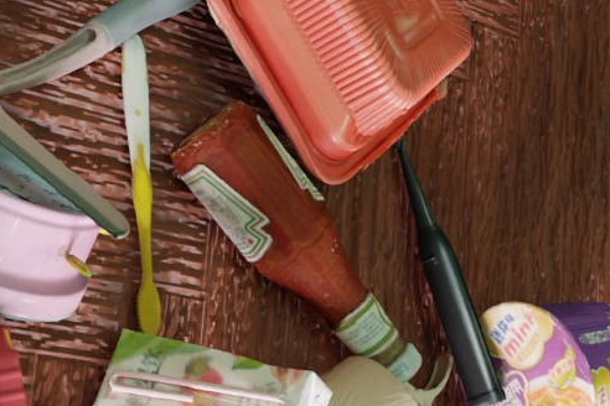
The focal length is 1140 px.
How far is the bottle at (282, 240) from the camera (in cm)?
71.0
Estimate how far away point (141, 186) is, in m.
0.68
